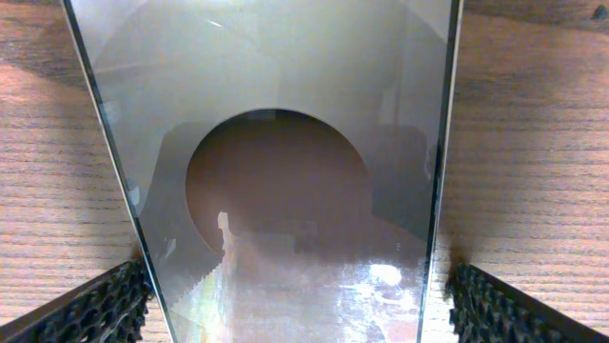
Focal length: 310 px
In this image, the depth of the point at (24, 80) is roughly 7.4 cm.
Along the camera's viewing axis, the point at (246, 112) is 7.3 cm out.
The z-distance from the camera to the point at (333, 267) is 8.9 cm.
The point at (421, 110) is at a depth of 7.3 cm.
